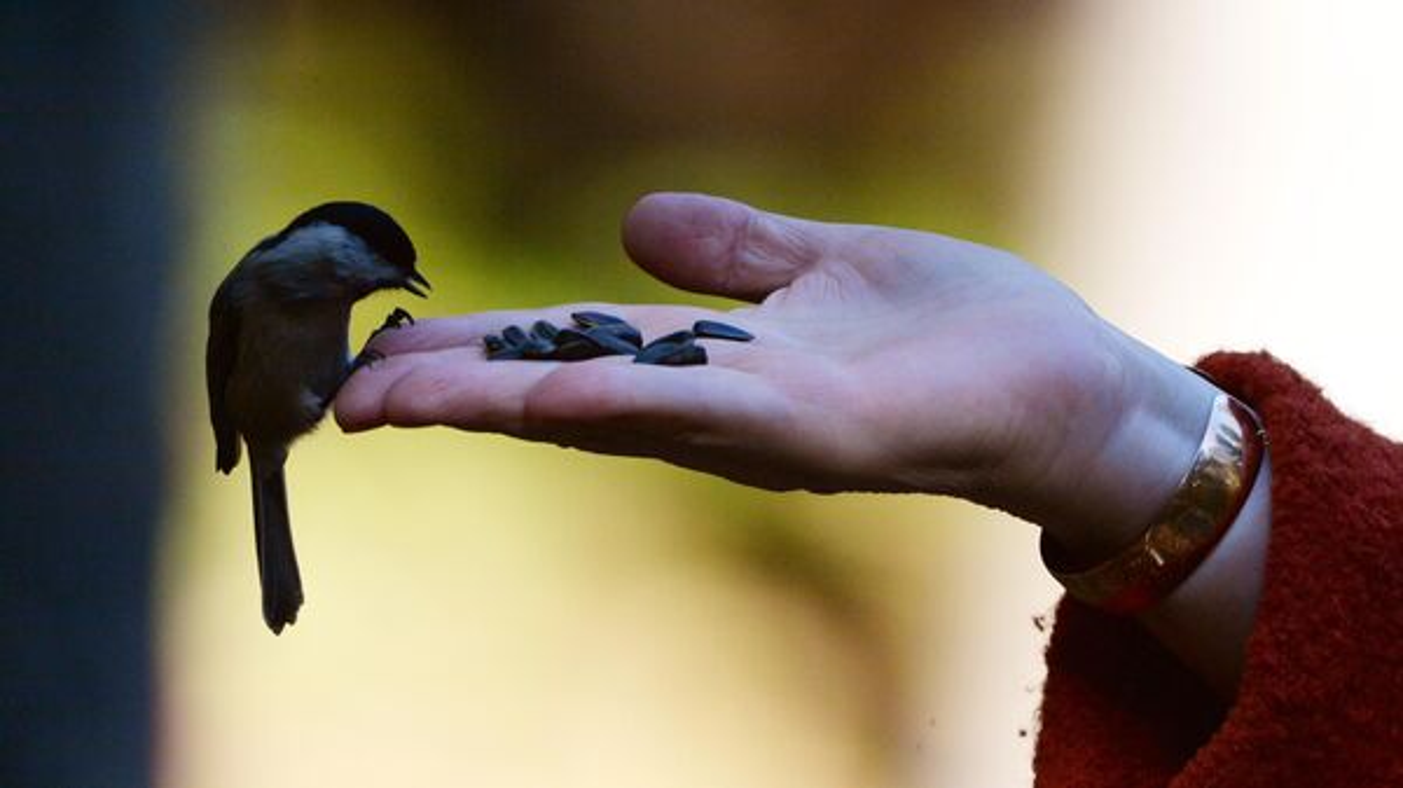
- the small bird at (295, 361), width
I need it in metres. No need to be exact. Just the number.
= 0.04
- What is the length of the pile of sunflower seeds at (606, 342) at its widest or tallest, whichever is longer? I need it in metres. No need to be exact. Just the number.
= 0.07
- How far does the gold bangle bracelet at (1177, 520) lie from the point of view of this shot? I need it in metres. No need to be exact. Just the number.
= 0.46
